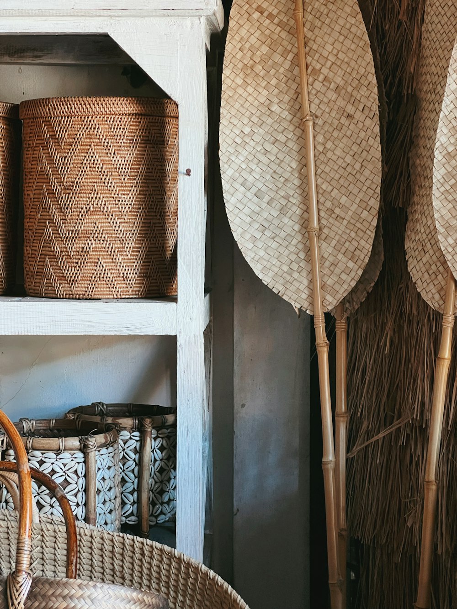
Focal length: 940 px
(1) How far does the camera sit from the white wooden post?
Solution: 1.37 m.
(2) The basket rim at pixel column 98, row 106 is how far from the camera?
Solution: 1.38 m.
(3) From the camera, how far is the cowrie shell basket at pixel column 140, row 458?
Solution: 1.50 m.
